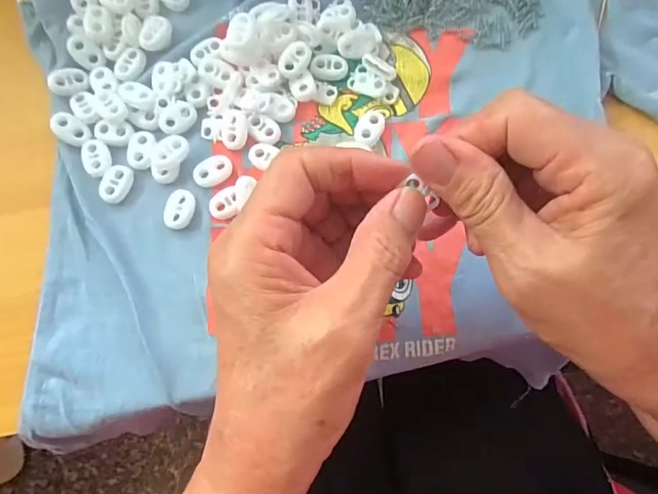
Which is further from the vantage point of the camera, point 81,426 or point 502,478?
point 502,478

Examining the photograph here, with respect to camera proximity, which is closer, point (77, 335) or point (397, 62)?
point (77, 335)

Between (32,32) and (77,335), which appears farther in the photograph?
(32,32)

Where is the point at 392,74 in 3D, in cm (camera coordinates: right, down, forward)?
(3.8, -10.2, 27.5)

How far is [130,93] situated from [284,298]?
184mm

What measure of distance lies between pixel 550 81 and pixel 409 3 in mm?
99

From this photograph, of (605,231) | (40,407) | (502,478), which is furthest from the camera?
(502,478)

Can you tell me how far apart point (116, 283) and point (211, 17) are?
0.572 feet

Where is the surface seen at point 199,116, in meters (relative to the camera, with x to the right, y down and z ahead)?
(-0.076, -0.077, 0.276)

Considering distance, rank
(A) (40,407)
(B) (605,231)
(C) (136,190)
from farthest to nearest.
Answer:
(C) (136,190) → (A) (40,407) → (B) (605,231)

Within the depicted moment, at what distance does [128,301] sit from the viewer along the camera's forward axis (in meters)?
0.252

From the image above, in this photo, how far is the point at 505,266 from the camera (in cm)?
16.5

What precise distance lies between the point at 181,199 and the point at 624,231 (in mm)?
214

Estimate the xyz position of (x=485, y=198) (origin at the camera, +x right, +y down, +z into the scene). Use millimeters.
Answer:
(57, -18, 167)

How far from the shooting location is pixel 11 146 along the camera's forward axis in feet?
1.017

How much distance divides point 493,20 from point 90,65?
0.815ft

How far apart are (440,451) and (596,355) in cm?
25.9

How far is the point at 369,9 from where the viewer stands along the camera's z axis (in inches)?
11.39

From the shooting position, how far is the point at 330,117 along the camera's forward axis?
28.1 cm

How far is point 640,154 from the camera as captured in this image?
0.148 m

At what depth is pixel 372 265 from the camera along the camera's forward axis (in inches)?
6.41

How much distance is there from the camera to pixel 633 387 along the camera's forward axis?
0.170 metres

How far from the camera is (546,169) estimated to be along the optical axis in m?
0.160
